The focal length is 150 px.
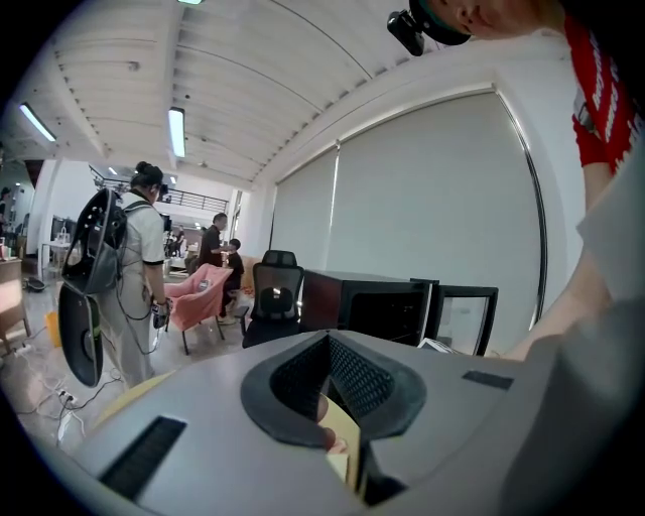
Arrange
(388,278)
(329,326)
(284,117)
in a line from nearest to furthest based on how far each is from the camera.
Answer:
(329,326) < (388,278) < (284,117)

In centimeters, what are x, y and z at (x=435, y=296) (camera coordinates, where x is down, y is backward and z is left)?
(14.3, -45.0, -38.5)

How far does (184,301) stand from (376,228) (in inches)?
72.98

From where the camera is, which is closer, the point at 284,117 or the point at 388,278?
the point at 388,278

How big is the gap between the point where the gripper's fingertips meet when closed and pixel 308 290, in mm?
480

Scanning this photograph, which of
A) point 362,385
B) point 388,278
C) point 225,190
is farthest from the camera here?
point 225,190

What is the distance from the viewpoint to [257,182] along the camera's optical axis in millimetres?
3349

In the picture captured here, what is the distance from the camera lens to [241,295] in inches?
89.73

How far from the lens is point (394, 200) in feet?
3.698

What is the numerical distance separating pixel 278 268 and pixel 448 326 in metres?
1.423

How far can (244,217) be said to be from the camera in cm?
369.6

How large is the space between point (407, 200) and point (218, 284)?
2056mm

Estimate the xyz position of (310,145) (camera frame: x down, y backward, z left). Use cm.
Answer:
(-155.6, -187.2, 19.4)

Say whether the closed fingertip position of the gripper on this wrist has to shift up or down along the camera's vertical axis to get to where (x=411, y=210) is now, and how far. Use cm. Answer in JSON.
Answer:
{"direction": "up", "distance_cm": 39.5}

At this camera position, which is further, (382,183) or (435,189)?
(382,183)

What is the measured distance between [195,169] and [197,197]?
1.132 m

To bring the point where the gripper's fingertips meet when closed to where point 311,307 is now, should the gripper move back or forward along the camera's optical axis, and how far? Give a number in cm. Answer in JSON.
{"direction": "forward", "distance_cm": 42.1}

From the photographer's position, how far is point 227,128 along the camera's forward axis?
166.0 cm

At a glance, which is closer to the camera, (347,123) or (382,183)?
(382,183)

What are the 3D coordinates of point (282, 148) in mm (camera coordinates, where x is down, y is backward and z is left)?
(-1857, -2272, 726)

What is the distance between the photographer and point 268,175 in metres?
2.867

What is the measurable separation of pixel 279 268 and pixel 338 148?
63.25 inches

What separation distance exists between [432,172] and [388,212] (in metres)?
0.458

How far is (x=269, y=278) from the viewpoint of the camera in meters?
1.463

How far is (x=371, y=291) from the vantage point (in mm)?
388

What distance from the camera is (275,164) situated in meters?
2.555

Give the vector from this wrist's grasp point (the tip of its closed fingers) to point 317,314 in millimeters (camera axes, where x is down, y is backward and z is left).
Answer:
(137, -359, 29)
